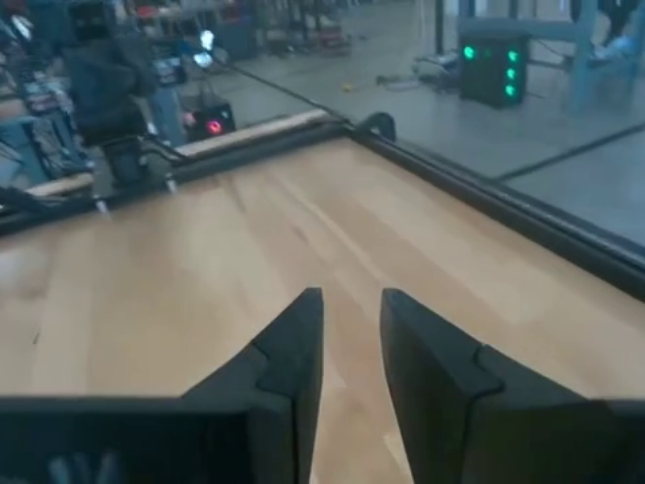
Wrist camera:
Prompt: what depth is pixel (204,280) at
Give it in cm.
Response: ~46.1 centimeters

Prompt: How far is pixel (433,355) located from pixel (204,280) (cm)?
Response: ~41.3 centimeters

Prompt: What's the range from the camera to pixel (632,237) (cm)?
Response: ~176.3 centimeters

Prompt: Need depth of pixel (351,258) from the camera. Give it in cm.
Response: ~45.9 centimeters

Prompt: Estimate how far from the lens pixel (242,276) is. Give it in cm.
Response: ~45.9 centimeters

